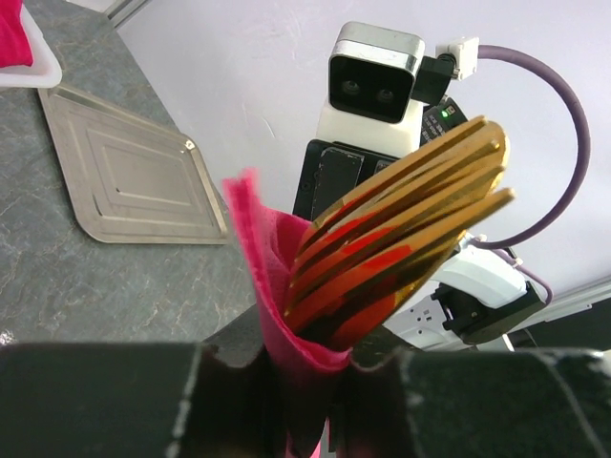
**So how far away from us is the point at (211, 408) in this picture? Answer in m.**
0.042

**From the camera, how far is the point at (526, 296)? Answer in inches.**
18.3

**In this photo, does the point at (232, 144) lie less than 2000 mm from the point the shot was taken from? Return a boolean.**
true

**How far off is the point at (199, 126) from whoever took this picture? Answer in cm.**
83.3

